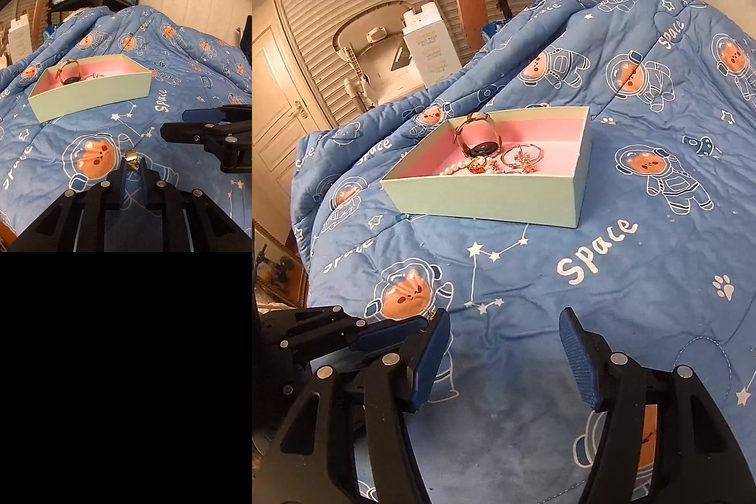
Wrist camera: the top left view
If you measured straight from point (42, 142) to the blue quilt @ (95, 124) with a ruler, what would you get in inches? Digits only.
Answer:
3.1
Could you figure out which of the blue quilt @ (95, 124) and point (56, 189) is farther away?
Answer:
blue quilt @ (95, 124)
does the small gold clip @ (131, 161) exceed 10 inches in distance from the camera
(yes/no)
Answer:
no
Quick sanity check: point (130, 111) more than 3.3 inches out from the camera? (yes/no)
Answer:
yes
